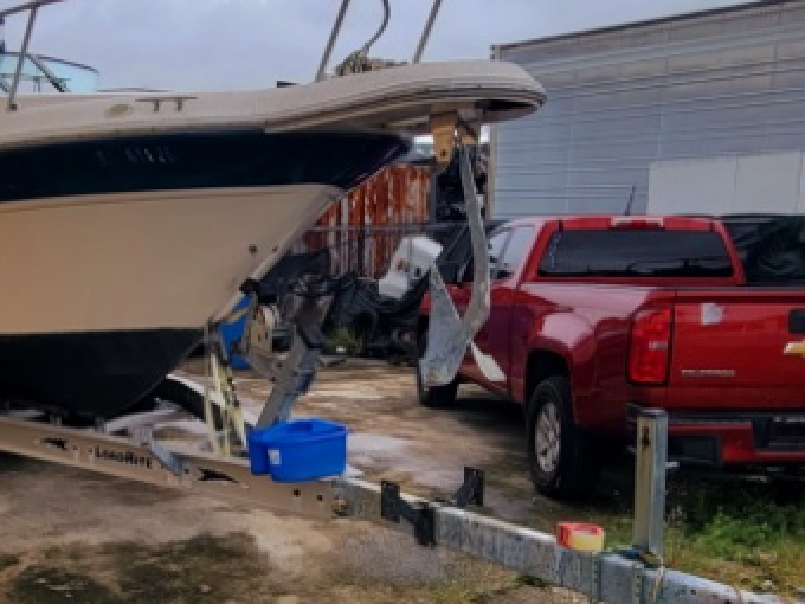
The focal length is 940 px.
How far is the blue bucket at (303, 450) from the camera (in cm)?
350.4
